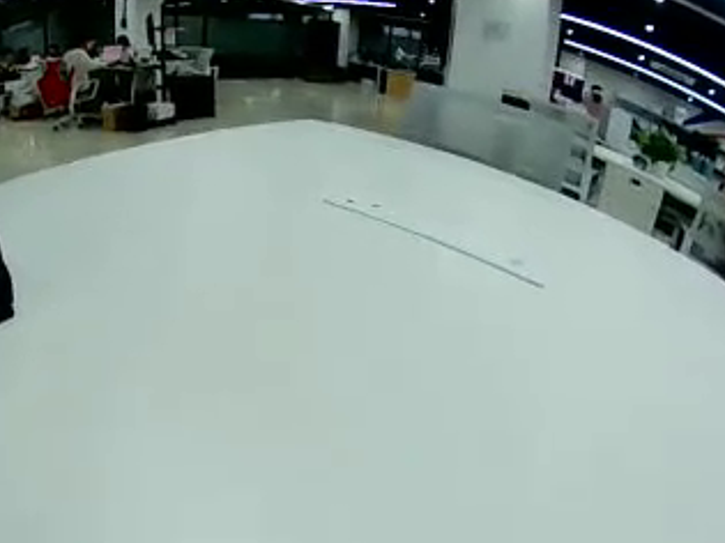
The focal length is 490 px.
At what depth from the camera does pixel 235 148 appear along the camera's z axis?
891 mm

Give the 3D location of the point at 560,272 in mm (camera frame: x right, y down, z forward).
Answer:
(260, -10, 601)

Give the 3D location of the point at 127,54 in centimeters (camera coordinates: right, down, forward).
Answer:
(-223.1, -241.9, 434.9)

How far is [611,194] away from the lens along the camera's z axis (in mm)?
2836

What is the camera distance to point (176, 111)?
4.525 m

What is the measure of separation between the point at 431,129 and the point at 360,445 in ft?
3.945

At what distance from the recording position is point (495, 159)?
1243mm

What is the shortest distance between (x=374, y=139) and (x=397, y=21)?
5.770 metres

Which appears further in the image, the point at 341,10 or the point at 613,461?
the point at 341,10

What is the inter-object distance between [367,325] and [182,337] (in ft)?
0.474

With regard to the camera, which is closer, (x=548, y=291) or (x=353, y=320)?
(x=353, y=320)

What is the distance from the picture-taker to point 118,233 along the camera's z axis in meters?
0.477

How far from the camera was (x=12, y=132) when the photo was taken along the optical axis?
3.993 meters

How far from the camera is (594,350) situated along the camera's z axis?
438mm

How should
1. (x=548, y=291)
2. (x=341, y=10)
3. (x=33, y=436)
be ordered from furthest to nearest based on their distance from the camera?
(x=341, y=10), (x=548, y=291), (x=33, y=436)

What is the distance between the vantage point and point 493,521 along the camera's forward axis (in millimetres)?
237

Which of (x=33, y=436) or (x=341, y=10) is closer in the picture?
(x=33, y=436)

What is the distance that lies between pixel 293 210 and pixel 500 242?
0.903 feet

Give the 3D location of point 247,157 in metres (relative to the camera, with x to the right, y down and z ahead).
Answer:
(-0.191, -0.204, 0.827)

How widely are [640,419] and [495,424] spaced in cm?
15.8

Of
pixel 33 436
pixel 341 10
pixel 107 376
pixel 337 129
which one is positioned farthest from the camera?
pixel 341 10

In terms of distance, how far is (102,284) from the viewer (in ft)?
1.242

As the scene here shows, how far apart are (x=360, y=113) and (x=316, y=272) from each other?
521.2cm
